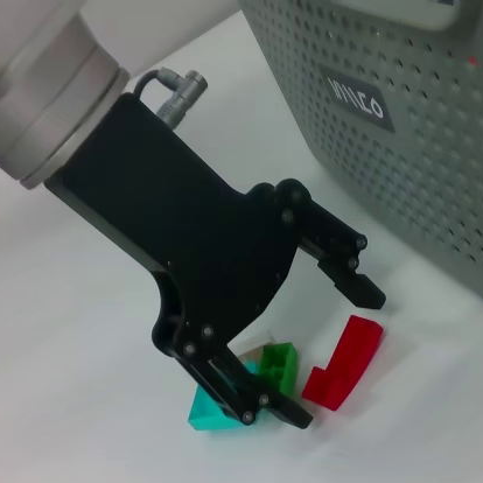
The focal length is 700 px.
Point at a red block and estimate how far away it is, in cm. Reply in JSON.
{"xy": [329, 385], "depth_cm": 32.4}
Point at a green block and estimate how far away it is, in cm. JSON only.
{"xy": [278, 368], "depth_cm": 34.7}
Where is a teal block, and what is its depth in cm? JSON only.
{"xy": [205, 417], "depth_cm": 33.9}
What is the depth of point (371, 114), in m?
0.300
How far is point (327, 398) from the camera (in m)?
0.321
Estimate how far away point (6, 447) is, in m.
0.408
